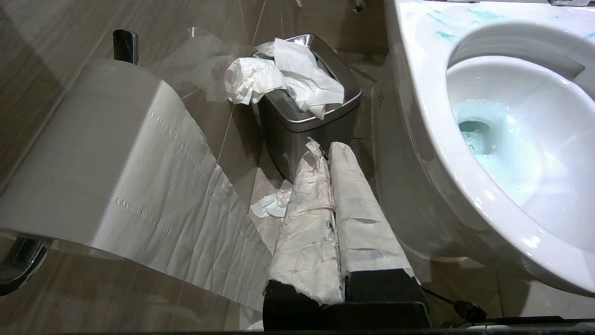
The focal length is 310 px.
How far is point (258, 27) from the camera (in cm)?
74.8
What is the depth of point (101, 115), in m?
0.16
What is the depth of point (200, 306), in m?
0.50
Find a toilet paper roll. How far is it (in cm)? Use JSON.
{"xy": [93, 153], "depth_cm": 15.0}
